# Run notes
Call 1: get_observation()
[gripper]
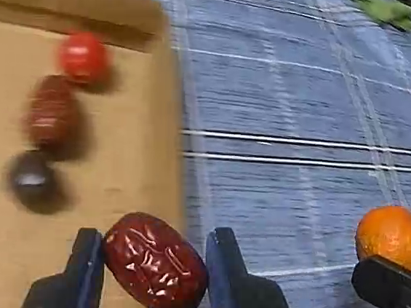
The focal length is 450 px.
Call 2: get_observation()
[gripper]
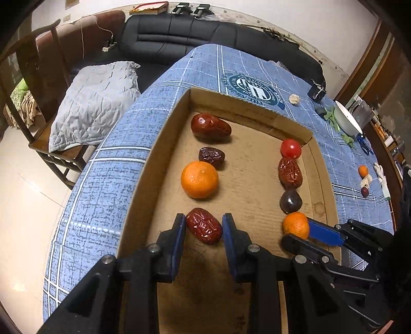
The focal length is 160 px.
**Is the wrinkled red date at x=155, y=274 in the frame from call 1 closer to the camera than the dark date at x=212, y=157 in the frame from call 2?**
Yes

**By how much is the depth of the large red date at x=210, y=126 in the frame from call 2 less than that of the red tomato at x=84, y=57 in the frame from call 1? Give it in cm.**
7.4 cm

